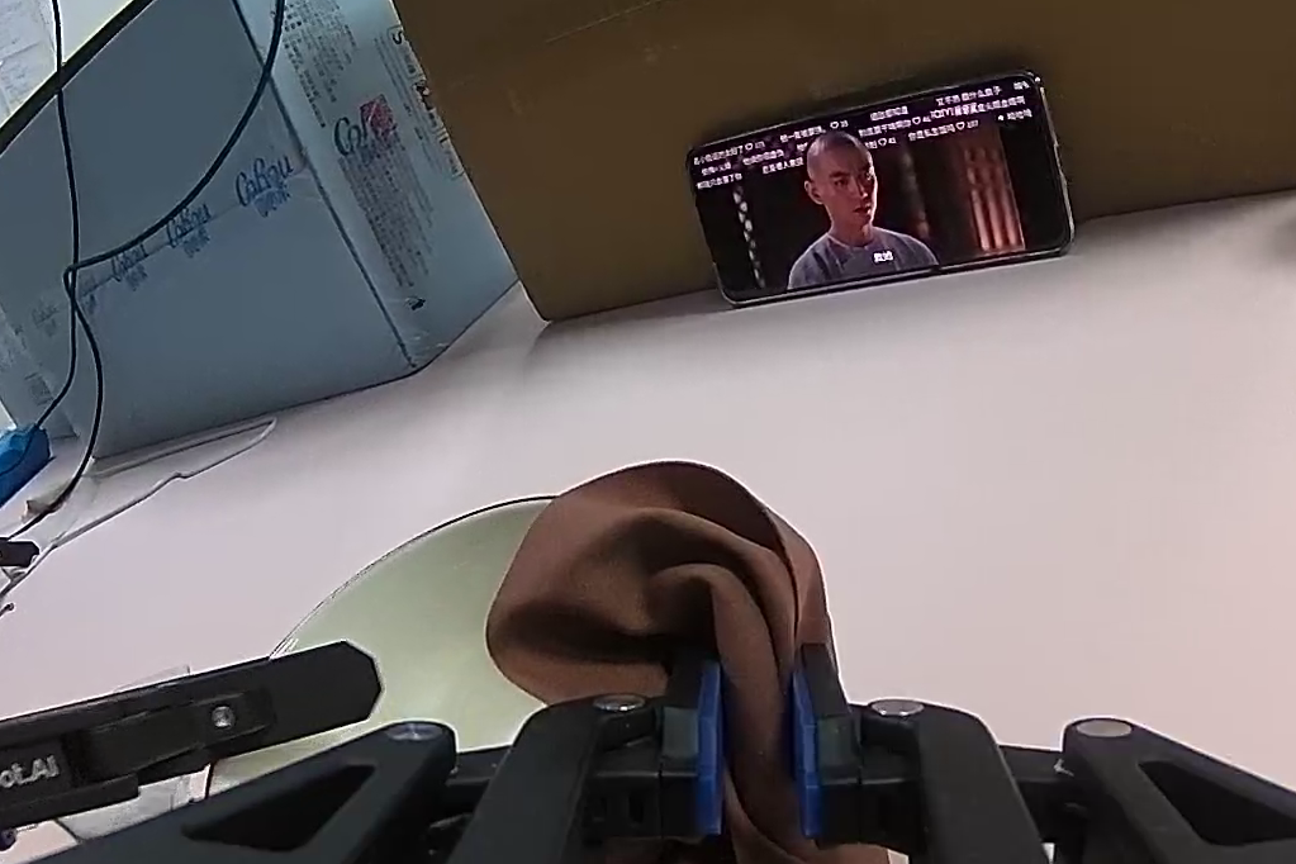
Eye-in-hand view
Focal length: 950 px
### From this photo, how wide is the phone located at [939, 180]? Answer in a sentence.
It measures about 0.080 metres.

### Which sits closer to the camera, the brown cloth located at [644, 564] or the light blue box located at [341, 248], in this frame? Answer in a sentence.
It looks like the brown cloth is nearer.

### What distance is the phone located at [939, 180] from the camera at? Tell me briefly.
0.394 metres from the camera.

